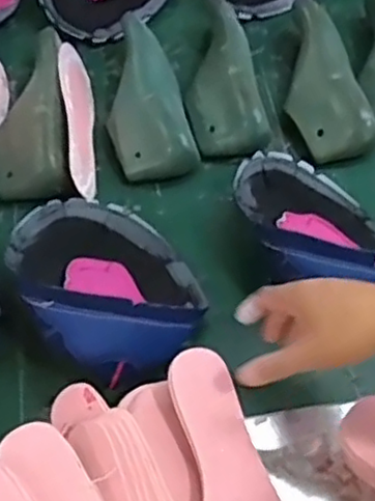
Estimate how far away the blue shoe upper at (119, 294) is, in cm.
65.3
